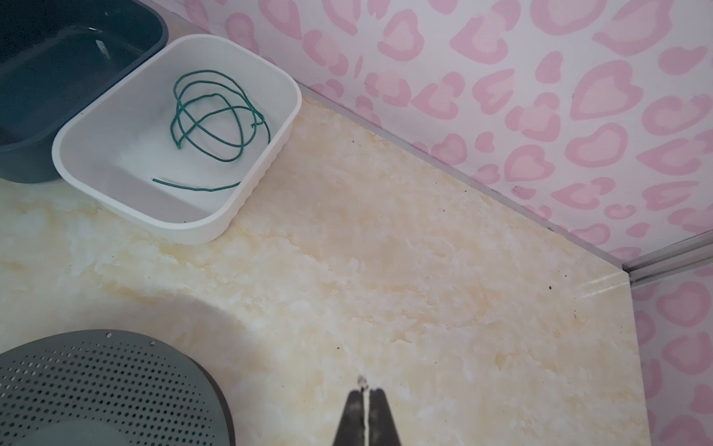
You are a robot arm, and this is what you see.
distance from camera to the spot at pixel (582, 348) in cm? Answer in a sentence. The photo places the spot at pixel (582, 348) at a depth of 42.3 centimetres.
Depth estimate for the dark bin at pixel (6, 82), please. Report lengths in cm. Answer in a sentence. Looking through the camera, the dark bin at pixel (6, 82) is about 35.8 centimetres away.
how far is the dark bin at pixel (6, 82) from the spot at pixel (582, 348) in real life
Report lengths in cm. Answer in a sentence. In the real scene, the spot at pixel (582, 348) and the dark bin at pixel (6, 82) are separated by 79.8 centimetres, point to point.
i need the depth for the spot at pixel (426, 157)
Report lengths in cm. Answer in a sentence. The camera sees the spot at pixel (426, 157) at a depth of 52.3 centimetres.
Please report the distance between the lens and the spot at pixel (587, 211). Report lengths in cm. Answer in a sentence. Measured from the camera, the spot at pixel (587, 211) is 50.5 centimetres away.
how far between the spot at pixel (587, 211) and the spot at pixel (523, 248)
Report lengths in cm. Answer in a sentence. The straight-line distance between the spot at pixel (587, 211) and the spot at pixel (523, 248) is 14.2 centimetres.
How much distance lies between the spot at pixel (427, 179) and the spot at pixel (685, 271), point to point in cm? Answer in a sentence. The 3D distance between the spot at pixel (427, 179) and the spot at pixel (685, 271) comes to 45.6 centimetres.
